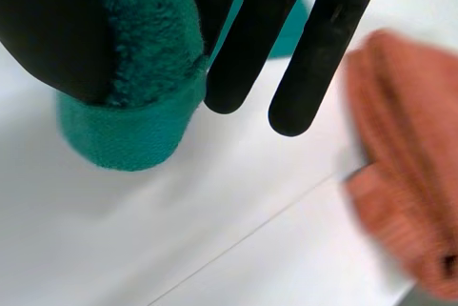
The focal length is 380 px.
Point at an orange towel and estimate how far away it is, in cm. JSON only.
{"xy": [416, 165], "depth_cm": 30.2}
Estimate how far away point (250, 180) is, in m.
0.271
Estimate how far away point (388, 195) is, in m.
0.302
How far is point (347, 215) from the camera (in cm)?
30.4
